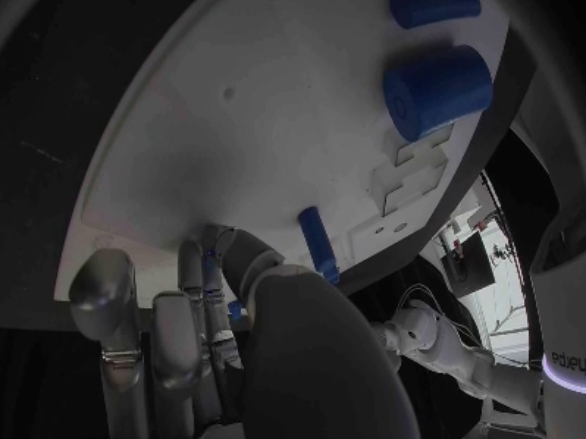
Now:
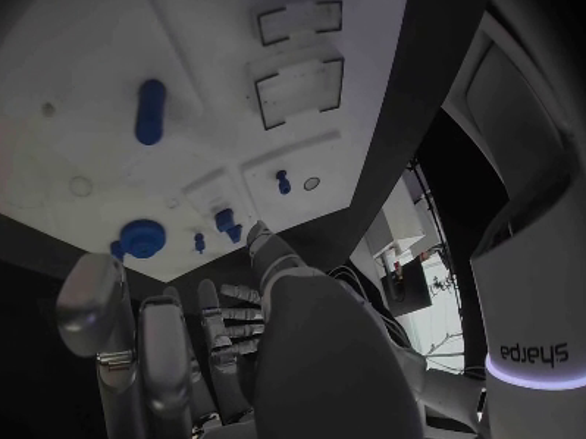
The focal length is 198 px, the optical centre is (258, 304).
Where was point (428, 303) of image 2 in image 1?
[490, 279]
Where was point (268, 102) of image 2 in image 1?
[389, 200]
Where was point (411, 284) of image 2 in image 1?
[473, 261]
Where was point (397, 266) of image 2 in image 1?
[457, 244]
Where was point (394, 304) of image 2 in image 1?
[457, 285]
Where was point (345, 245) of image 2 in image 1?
[416, 249]
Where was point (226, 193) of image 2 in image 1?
[335, 250]
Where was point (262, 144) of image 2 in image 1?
[369, 214]
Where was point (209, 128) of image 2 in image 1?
[334, 216]
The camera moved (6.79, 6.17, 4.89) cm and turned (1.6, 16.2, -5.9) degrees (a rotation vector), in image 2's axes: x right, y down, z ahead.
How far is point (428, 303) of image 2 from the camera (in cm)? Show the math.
Match in image 1: (490, 279)
Lens distortion: too large to triangulate
Depth by eye ≈ 122.7 cm
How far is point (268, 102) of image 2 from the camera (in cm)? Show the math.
Match in image 1: (389, 200)
Lens distortion: too large to triangulate
Depth by eye ≈ 11.4 cm
